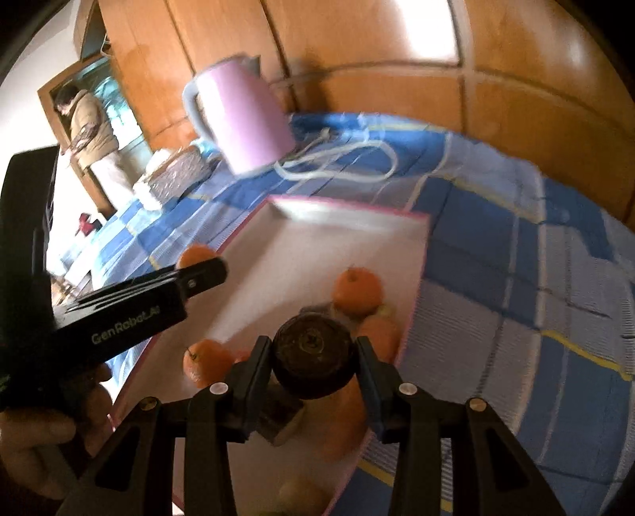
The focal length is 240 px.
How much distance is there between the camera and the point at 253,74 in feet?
0.973

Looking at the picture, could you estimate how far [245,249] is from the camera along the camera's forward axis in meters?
0.258

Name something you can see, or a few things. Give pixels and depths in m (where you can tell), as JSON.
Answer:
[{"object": "dark round fruit", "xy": [312, 355], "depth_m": 0.105}, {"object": "person", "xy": [91, 131]}]

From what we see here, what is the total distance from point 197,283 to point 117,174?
64.93 inches

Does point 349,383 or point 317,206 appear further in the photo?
point 317,206

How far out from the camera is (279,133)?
385mm

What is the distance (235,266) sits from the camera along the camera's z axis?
24.7cm

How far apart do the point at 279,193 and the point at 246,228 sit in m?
0.112

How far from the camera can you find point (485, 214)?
0.223m

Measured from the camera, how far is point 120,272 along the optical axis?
34.2 cm

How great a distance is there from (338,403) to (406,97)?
469 millimetres

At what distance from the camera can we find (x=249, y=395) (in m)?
0.073

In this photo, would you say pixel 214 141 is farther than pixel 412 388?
Yes

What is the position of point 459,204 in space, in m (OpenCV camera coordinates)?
(0.174, -0.086, 0.240)

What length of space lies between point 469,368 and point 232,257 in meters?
0.239

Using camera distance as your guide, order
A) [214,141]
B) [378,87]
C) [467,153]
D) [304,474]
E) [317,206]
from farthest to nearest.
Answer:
[214,141] → [378,87] → [467,153] → [317,206] → [304,474]

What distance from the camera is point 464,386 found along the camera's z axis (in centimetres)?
13.1

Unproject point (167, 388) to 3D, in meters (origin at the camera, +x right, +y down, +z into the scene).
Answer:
(-0.129, 0.099, 0.174)
